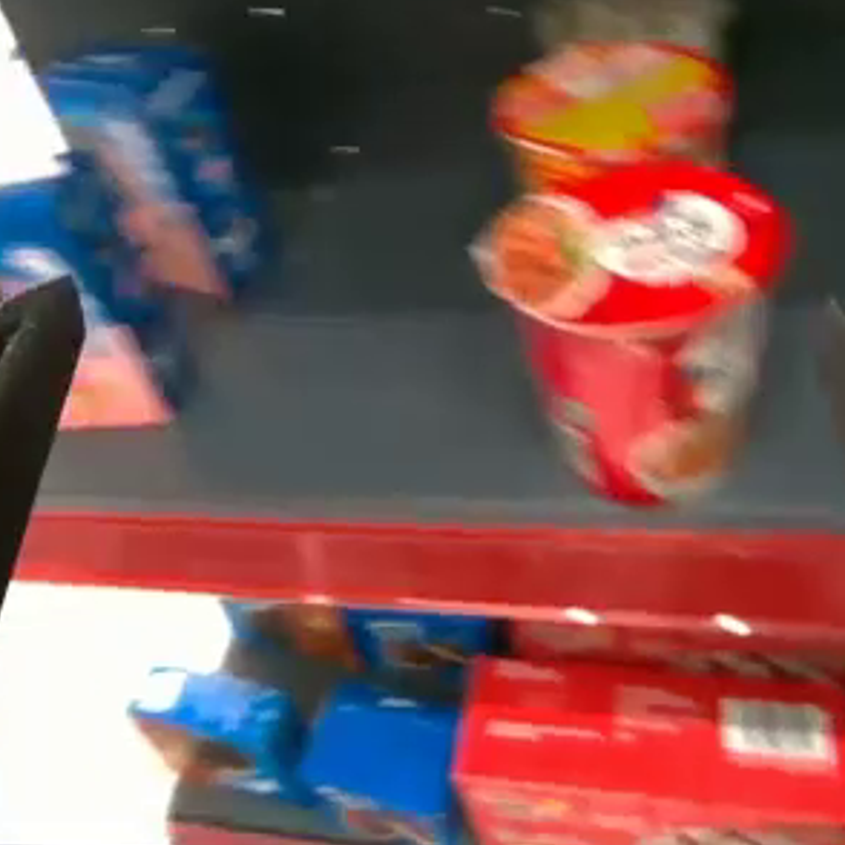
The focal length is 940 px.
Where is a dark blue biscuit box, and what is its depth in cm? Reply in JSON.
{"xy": [219, 722], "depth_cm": 72.6}
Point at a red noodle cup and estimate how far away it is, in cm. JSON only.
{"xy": [636, 260], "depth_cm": 33.1}
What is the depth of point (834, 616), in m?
0.35
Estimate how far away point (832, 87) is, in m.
0.54
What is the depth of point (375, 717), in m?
0.71
